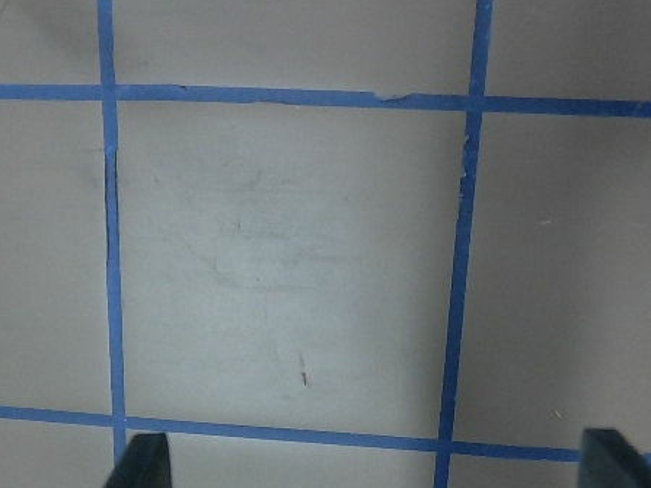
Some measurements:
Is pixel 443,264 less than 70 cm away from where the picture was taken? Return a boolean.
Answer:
true
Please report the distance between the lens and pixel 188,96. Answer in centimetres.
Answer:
45.0 cm
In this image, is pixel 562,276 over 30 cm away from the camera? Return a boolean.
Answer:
true
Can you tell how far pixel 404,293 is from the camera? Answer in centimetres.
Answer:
46.1 cm
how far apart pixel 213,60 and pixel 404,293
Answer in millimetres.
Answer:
197 mm
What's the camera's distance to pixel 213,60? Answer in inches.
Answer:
17.5 in
